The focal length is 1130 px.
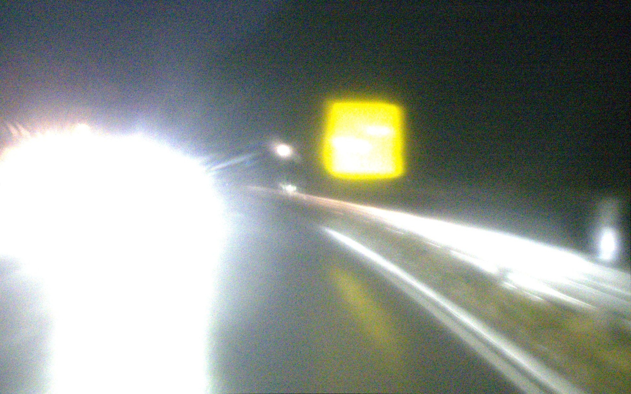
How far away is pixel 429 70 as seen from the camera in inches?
1756

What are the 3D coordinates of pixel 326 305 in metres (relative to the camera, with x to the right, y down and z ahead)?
(0.53, 4.43, 44.80)

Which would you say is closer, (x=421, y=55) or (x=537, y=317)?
(x=537, y=317)

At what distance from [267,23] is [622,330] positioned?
121 feet

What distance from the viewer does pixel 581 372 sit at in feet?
26.5

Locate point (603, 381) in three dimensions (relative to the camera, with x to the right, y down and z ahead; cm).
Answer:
(198, 128, 770)

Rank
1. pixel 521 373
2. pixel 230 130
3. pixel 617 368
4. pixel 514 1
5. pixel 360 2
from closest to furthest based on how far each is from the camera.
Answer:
pixel 617 368 < pixel 521 373 < pixel 514 1 < pixel 360 2 < pixel 230 130

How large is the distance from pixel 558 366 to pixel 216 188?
172ft

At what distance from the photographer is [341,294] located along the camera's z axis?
44.8 metres

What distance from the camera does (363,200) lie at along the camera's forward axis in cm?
4498

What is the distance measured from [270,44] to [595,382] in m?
37.9

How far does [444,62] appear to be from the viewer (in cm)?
4444

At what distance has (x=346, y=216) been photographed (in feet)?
147

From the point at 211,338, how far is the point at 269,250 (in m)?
34.3

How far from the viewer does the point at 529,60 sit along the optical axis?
28559 mm

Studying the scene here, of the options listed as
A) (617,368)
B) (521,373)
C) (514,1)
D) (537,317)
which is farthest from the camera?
(514,1)

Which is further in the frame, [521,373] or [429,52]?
[429,52]

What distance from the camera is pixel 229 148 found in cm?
6033

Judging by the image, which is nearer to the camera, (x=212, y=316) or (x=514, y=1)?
(x=212, y=316)

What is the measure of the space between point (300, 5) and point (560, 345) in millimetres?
36595

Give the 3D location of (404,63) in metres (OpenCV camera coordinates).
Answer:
(3.61, -5.10, 44.66)

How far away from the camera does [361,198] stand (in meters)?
45.0

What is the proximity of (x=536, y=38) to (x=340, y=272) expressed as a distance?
58.1 feet
